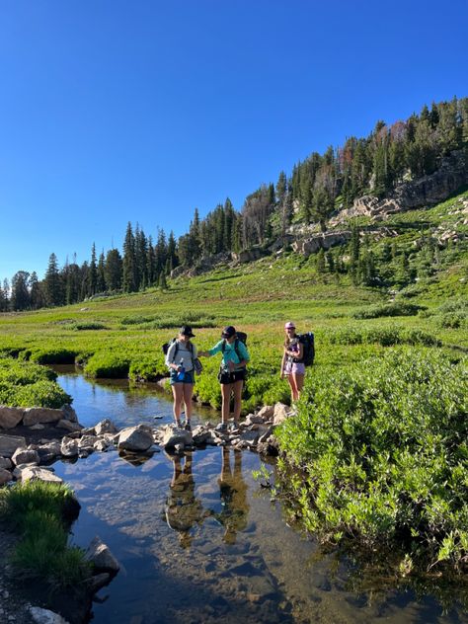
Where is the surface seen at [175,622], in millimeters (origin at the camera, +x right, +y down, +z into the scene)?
(-737, 3896, 4906)

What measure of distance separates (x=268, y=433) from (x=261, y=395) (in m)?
4.09

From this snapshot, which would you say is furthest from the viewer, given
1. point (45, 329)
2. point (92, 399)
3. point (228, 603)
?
point (45, 329)

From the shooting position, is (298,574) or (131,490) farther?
(131,490)

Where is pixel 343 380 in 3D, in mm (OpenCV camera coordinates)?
(2620, 1648, 9391)

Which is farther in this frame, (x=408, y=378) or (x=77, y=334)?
(x=77, y=334)

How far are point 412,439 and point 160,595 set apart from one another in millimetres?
4789

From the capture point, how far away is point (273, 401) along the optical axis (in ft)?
47.8

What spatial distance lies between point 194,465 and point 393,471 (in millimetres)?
5274

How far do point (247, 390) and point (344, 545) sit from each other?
9.70 metres

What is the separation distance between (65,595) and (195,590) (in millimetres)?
1694

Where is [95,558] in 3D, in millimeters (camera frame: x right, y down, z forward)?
(-2052, 3645, 5785)

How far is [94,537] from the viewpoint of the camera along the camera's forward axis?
648cm

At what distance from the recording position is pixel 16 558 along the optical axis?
5.26 meters

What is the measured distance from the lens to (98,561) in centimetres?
578

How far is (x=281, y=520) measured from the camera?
7215mm

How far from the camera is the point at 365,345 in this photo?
23703mm

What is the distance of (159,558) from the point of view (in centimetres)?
614

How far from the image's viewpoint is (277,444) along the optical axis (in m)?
10.4

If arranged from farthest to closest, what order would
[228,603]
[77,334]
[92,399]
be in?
[77,334]
[92,399]
[228,603]

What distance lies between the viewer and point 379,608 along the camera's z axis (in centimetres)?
504

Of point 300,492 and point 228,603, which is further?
point 300,492

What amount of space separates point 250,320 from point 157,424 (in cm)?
3886
